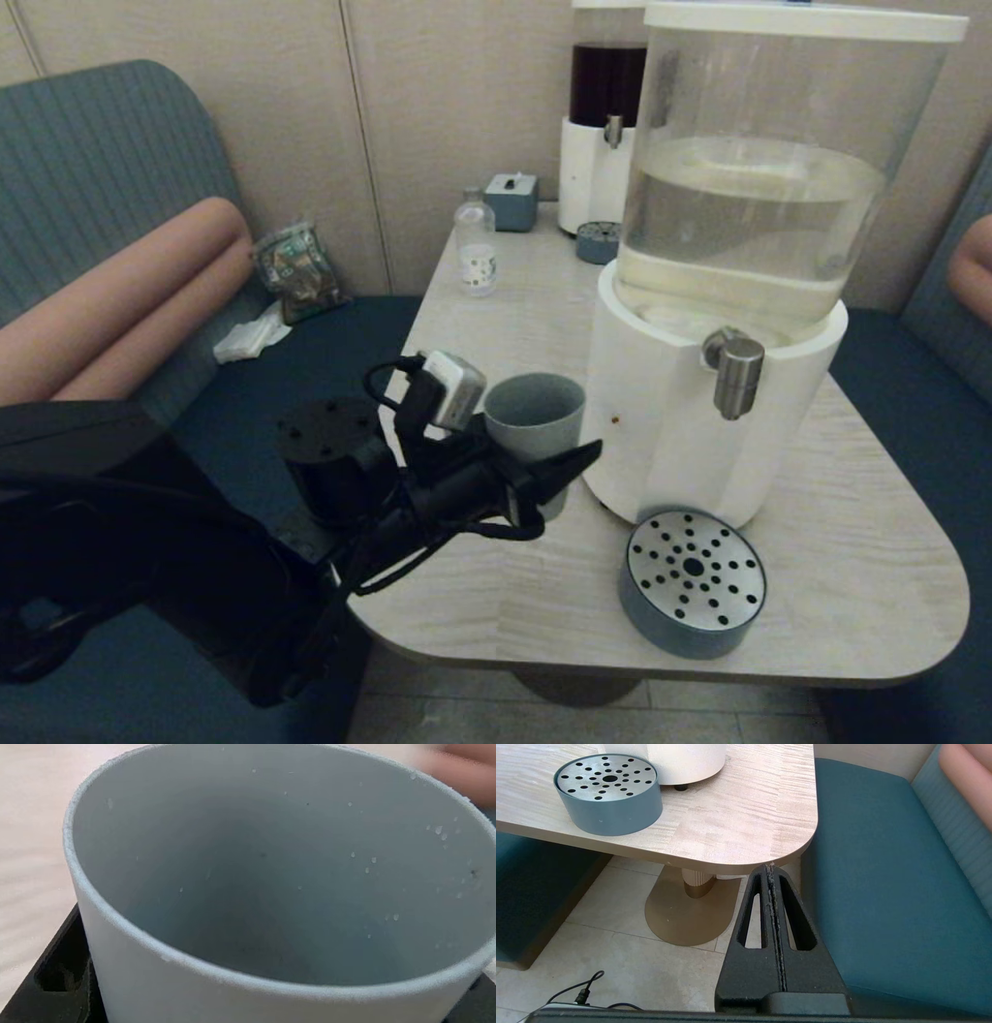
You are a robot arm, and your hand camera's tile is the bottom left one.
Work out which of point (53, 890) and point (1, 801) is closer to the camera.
Point (53, 890).
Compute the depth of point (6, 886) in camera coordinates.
369 mm.
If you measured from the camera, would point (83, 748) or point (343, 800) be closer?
Point (343, 800).
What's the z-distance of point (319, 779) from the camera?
106 mm.
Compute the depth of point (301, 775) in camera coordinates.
106 mm.
